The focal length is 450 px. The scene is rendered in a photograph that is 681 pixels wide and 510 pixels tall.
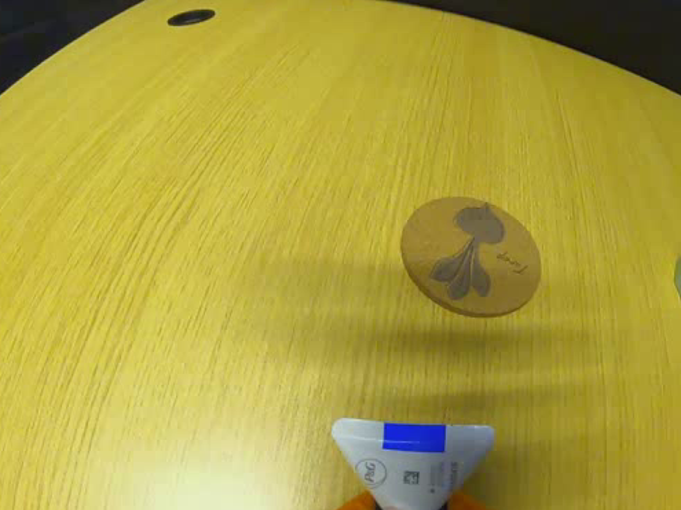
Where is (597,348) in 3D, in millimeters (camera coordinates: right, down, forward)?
(138, 54, 203)

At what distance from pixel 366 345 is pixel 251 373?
0.05m

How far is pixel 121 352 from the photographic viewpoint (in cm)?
18.1

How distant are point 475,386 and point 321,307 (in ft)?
0.27

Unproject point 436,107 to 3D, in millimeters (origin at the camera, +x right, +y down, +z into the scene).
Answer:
(68, -130, 317)

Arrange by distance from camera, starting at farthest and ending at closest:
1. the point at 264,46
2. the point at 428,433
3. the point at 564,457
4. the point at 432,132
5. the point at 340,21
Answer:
the point at 340,21, the point at 264,46, the point at 432,132, the point at 564,457, the point at 428,433

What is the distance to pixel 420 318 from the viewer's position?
20.5 cm

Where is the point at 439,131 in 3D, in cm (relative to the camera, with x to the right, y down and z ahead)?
(6.6, -10.2, 29.7)

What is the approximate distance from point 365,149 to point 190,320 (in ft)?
0.53

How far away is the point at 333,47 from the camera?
36.2cm

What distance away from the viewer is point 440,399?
0.592 feet

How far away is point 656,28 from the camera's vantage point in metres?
0.38

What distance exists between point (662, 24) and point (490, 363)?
0.54m

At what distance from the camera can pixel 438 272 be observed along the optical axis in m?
0.22

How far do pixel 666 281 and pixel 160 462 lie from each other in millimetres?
321

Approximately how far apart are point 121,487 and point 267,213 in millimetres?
168

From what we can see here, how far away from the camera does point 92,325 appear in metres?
0.19

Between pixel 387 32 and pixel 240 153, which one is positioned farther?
pixel 387 32

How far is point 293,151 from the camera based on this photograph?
0.874 feet

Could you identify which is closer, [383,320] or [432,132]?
[383,320]

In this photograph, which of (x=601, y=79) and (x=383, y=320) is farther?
(x=601, y=79)

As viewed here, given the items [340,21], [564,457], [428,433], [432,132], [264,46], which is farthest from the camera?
[340,21]

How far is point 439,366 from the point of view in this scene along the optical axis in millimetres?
190
